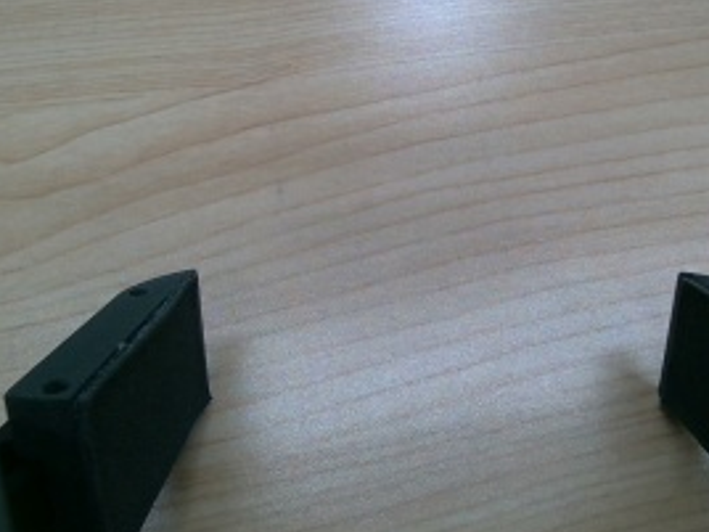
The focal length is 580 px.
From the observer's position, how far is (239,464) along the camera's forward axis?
10.0cm

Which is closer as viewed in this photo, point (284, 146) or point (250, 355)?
point (250, 355)

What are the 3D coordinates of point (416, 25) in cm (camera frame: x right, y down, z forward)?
(1.6, -6.2, 14.8)

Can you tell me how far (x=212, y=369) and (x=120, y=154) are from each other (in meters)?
0.057

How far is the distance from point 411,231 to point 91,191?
7.0 centimetres

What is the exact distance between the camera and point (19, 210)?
126mm

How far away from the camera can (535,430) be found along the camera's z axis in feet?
0.327

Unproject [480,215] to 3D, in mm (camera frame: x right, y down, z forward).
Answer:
(27, -11, 121)

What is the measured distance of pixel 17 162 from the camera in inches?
5.19

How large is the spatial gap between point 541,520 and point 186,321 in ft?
0.214

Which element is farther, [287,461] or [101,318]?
[287,461]

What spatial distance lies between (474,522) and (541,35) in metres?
0.117

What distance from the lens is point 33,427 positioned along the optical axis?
0.207 feet

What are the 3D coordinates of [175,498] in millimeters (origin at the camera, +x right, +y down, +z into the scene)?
(-30, 39, 97)

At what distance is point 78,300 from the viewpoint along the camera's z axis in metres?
0.116

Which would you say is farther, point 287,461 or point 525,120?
point 525,120

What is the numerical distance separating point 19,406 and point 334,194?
76mm

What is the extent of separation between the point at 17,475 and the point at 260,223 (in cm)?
6.9

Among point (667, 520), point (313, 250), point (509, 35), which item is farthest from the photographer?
point (509, 35)

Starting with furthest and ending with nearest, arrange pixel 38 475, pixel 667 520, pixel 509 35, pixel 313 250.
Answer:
1. pixel 509 35
2. pixel 313 250
3. pixel 667 520
4. pixel 38 475

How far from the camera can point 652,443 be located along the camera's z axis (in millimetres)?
97

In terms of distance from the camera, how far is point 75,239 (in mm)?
122

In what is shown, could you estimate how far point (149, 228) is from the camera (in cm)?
12.2
